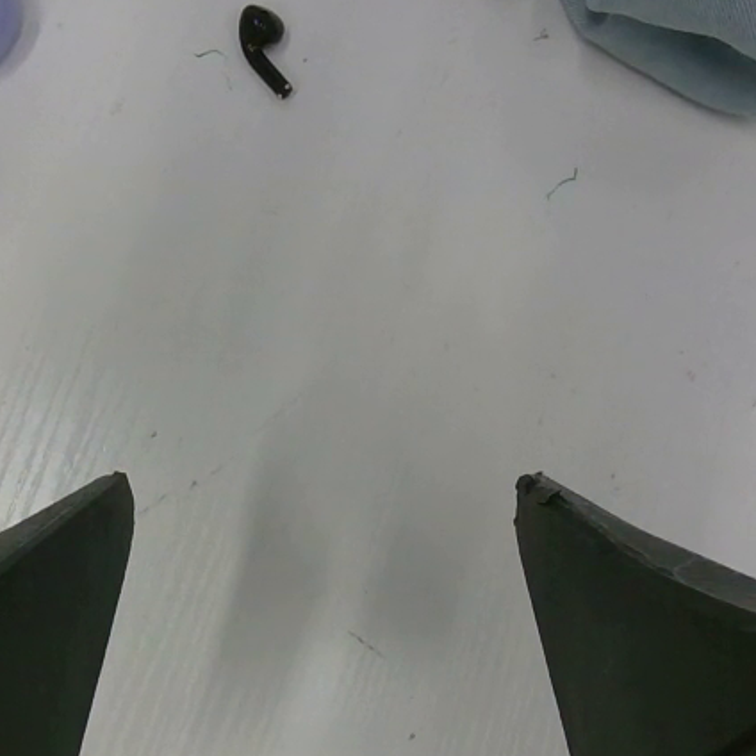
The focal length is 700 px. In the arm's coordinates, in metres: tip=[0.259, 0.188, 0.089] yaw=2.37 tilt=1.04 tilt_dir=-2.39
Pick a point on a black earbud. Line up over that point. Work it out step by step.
Black earbud: pixel (262, 45)
Spot straight below the gripper: (301, 499)
Error right in the picture ≈ -0.015 m
Error up in the picture ≈ 0.158 m
Picture right, in the arm's axes = (cos(yaw), sin(yaw)) = (cos(2.37), sin(2.37)) = (-0.717, 0.697)
Picture up, in the arm's axes = (-sin(yaw), cos(yaw)) = (-0.697, -0.717)
Move = error right × picture right + error up × picture up = -0.015 × (-0.717, 0.697) + 0.158 × (-0.697, -0.717) = (-0.099, -0.124) m
New position = tip + move = (0.259, 0.188) + (-0.099, -0.124) = (0.160, 0.064) m
Distance to move = √((-0.099)² + (-0.124)²) = 0.159 m
Lined up to begin with (within 0.02 m)? 0.159 ≥ 0.02, so no
